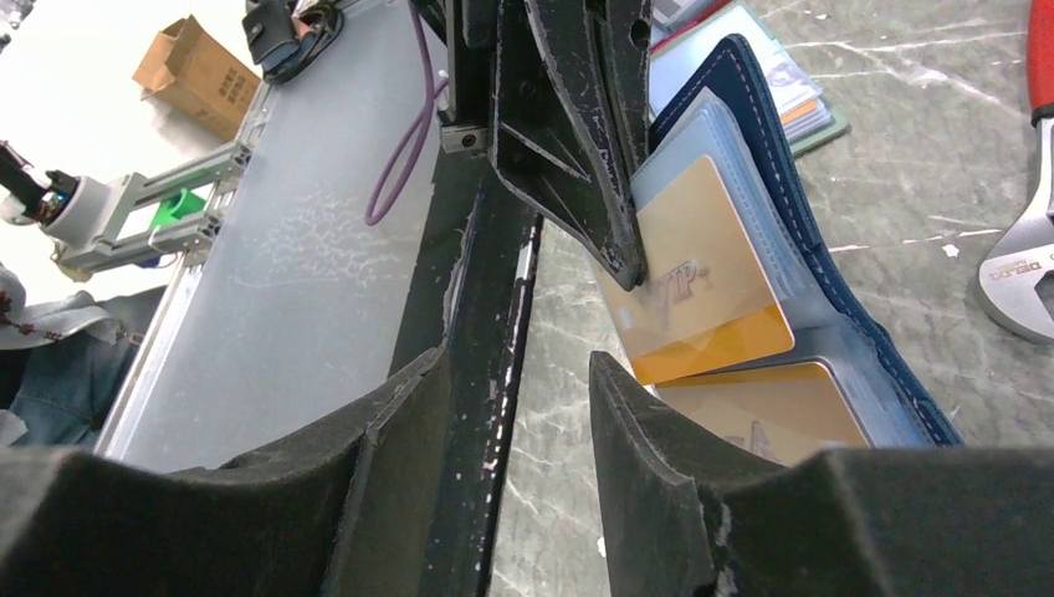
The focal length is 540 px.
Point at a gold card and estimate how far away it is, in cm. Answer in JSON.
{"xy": [700, 322], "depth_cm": 16.0}
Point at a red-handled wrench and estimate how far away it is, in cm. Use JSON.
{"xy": [1016, 268], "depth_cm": 25.0}
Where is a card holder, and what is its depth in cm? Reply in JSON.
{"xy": [909, 422], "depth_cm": 12.3}
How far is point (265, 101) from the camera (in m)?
0.837
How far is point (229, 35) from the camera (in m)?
2.626
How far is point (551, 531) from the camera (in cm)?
32.1
